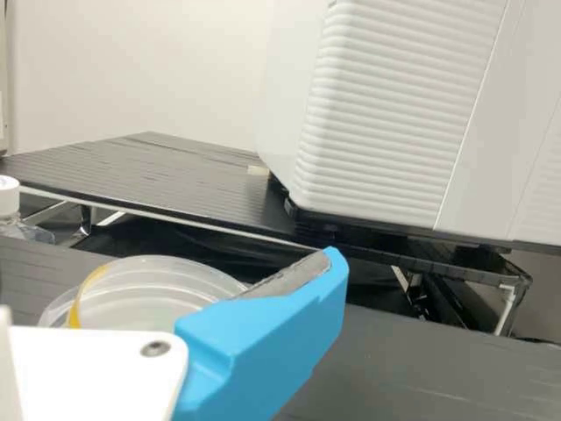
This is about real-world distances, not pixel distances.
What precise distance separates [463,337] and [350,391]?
104 millimetres

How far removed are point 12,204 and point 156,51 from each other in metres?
0.67

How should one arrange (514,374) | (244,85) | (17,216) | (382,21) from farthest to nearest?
(244,85)
(17,216)
(382,21)
(514,374)

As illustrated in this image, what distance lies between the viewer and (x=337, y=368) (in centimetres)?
18.9

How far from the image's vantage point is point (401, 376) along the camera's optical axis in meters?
0.19

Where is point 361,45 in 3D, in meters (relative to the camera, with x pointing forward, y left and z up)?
(0.284, -0.058, 0.118)

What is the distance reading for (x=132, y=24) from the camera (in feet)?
2.92

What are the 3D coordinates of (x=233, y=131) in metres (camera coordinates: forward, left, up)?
(0.950, 0.113, 0.189)

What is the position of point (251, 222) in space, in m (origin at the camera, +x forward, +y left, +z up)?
(0.410, 0.030, -0.013)

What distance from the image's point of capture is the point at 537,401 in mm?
192

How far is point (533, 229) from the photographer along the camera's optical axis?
1.157 feet

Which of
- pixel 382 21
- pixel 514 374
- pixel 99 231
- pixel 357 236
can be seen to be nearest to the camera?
pixel 514 374

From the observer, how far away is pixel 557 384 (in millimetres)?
209

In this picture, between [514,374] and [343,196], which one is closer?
[514,374]

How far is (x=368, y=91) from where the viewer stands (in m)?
0.29

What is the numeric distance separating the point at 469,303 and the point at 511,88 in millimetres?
291

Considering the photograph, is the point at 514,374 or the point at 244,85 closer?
the point at 514,374

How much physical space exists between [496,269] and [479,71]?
20.5cm

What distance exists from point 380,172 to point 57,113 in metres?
0.90

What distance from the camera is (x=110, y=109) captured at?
0.94 meters

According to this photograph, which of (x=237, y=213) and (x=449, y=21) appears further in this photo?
(x=237, y=213)

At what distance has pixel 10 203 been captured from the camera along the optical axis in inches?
13.26

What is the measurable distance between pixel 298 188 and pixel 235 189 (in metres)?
0.23
